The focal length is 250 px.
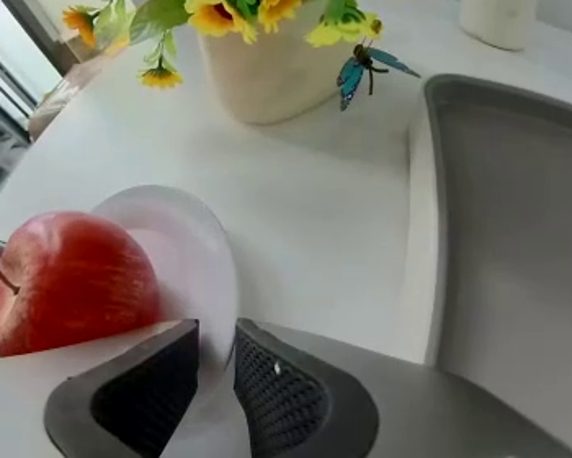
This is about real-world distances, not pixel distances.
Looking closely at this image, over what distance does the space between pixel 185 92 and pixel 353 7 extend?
0.208 m

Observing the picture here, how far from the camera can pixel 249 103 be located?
165mm

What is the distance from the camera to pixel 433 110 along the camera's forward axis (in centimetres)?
13.0

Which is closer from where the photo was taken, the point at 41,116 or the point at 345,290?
the point at 345,290

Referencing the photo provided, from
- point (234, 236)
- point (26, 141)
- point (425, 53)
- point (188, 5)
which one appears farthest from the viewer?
point (26, 141)

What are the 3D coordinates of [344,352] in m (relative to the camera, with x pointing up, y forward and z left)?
(-0.041, 0.083, -0.021)

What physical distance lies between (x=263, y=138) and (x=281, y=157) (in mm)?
25

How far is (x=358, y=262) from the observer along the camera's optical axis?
135 mm

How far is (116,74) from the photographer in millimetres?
299

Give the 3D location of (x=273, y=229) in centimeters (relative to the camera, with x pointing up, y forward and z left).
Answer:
(-0.1, 14.8, 0.7)

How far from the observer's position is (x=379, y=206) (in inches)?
5.78

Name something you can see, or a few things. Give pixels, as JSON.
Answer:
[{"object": "apple", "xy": [75, 282]}, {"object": "plate", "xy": [190, 252]}]

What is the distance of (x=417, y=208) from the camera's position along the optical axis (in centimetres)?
13.2

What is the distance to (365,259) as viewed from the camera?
0.136 m

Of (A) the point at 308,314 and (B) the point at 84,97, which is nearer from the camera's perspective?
(A) the point at 308,314

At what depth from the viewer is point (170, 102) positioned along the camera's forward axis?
0.736 ft

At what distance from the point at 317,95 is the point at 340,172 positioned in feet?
0.208

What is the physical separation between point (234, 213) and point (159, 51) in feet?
0.438
